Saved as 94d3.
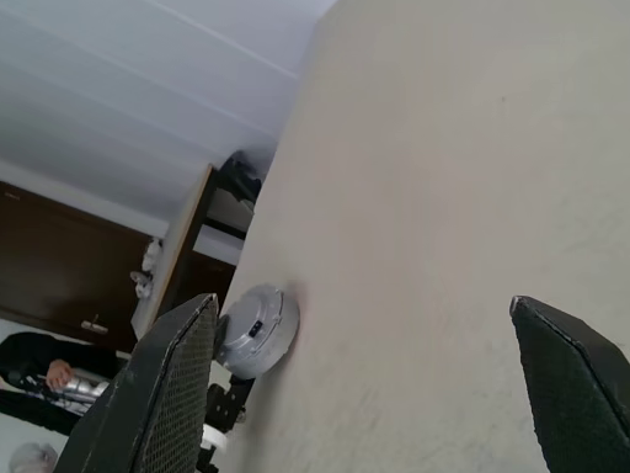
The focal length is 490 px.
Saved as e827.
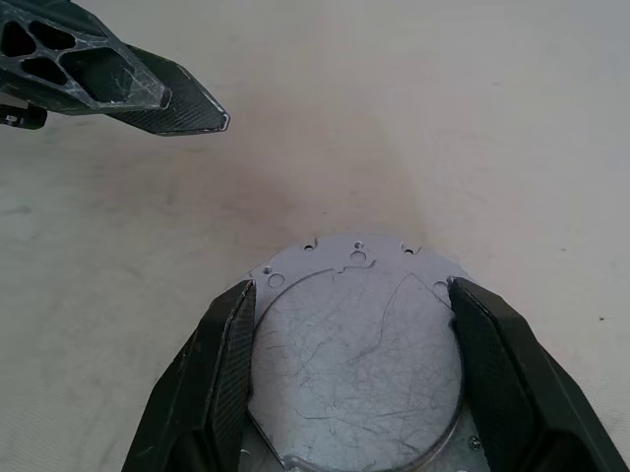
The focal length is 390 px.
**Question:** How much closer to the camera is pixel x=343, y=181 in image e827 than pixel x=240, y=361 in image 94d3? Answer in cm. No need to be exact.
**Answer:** 29 centimetres.

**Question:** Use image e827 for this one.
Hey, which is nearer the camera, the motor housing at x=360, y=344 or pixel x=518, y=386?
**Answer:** Pixel x=518, y=386.

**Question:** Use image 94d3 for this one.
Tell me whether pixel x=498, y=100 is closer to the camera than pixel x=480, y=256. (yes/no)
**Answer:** No.

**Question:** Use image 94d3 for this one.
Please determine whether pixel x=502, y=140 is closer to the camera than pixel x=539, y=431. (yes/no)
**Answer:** No.

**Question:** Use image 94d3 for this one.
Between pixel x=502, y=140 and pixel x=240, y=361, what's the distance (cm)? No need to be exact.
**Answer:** Around 30 centimetres.

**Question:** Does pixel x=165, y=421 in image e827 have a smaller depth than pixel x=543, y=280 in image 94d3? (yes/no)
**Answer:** Yes.

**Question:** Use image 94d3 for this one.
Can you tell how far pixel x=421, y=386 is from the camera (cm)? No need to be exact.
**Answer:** Around 28 centimetres.

